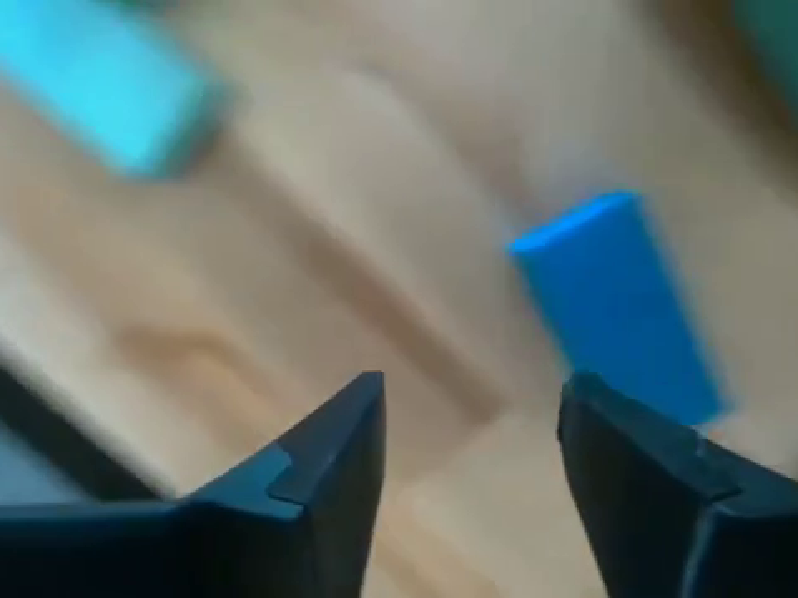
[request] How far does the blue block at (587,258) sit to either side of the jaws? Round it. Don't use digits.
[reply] three centimetres right
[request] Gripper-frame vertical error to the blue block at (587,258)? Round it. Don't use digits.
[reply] two centimetres up
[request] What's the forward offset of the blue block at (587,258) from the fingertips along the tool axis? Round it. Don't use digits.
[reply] three centimetres
